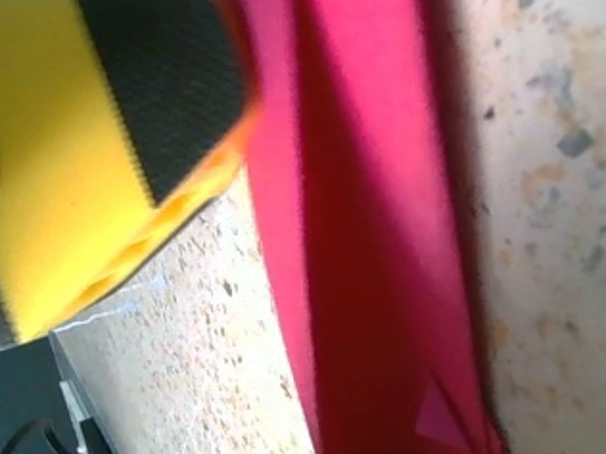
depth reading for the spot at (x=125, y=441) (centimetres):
39.7
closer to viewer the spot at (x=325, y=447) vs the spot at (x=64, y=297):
spot at (x=325, y=447)
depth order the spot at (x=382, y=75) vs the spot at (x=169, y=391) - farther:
spot at (x=169, y=391)
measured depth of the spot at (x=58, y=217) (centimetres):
9.9
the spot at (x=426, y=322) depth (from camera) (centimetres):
7.6
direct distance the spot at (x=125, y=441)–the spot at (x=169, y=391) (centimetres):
18.1
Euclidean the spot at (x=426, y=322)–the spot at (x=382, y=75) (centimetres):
2.5
